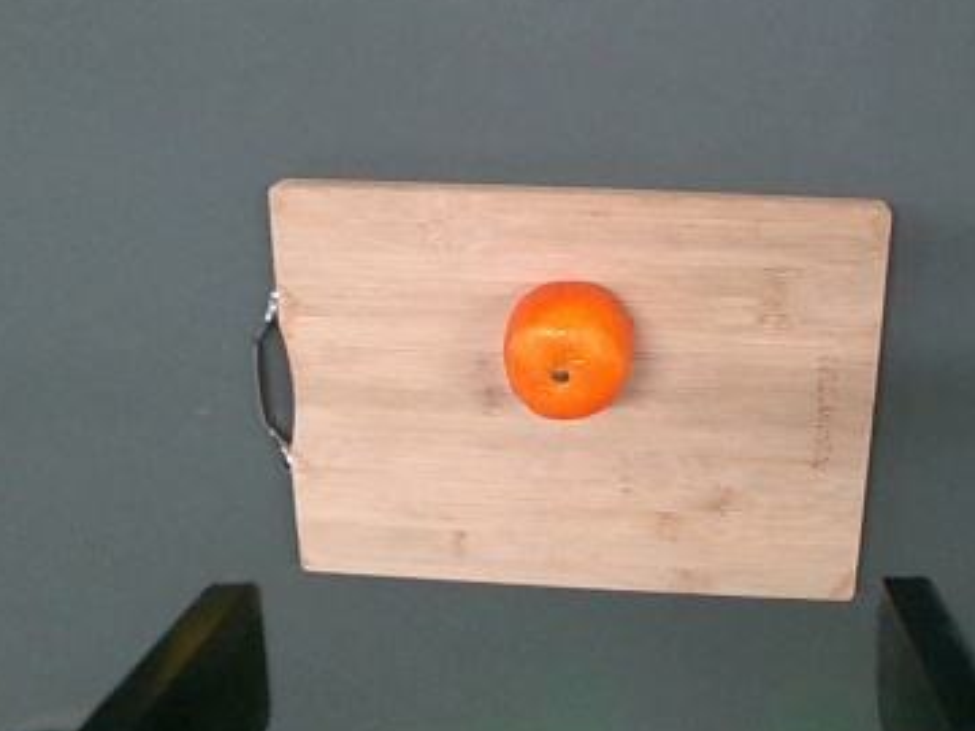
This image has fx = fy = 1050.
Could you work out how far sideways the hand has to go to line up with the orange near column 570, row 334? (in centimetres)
2.6 left

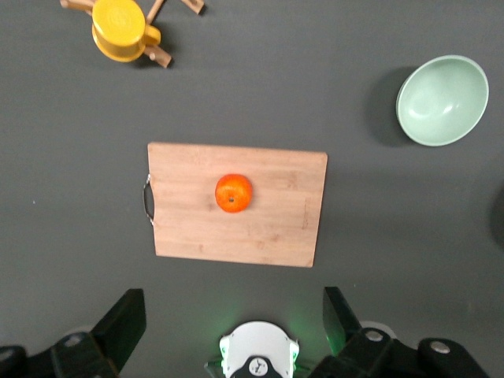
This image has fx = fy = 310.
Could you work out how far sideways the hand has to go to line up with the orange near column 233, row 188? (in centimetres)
2.6 left

